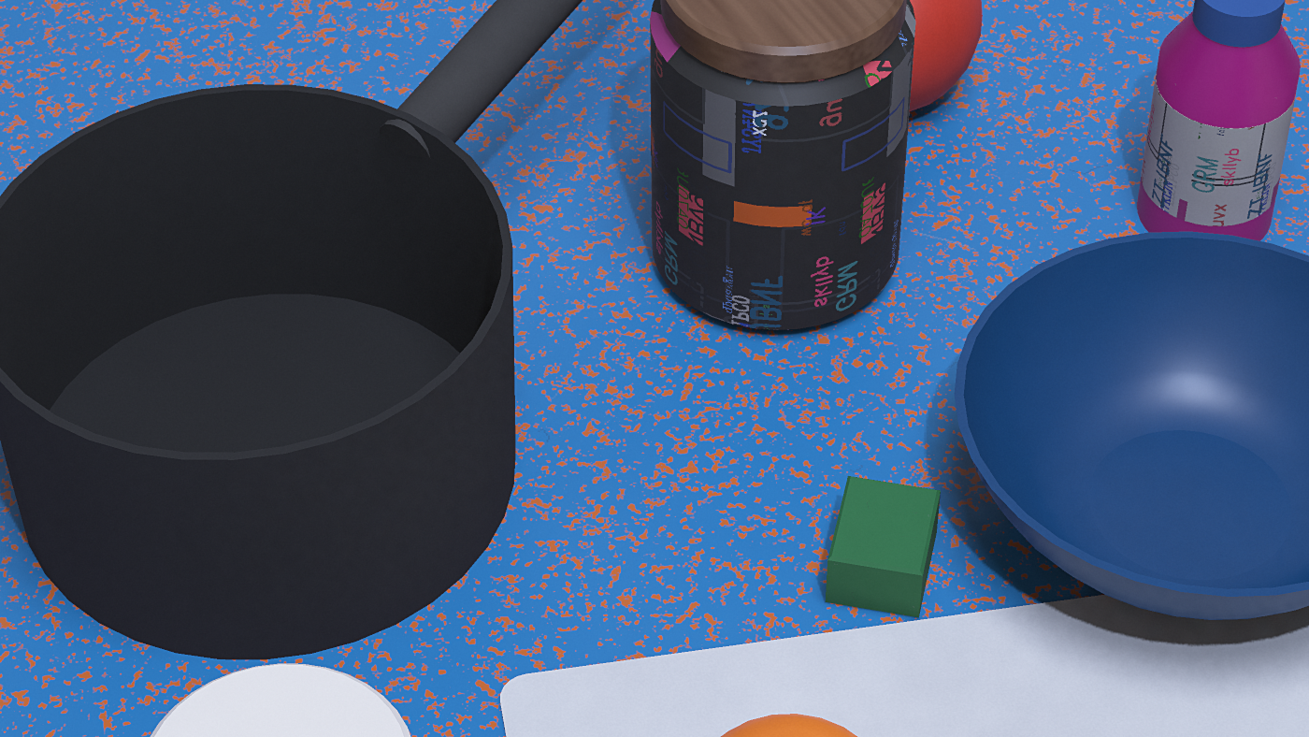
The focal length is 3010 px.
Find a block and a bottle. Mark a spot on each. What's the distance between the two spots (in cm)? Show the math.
Block: pixel (883, 546), depth ≈ 95.0 cm
Bottle: pixel (1219, 121), depth ≈ 103.1 cm
Gap in the image plane ≈ 18.6 cm
Depth gap = 103.1 - 95.0 = 8.1 cm
Straight-line distance = √(gap in the image plane² + depth gap²) = √(18.6² + 8.1²) = 20.3 cm
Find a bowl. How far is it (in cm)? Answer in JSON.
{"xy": [1152, 419], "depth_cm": 101.0}
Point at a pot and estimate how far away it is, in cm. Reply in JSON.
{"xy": [265, 338], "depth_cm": 104.3}
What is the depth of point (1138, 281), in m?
1.01
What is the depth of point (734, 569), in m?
0.97
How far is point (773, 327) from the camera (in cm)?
104.1
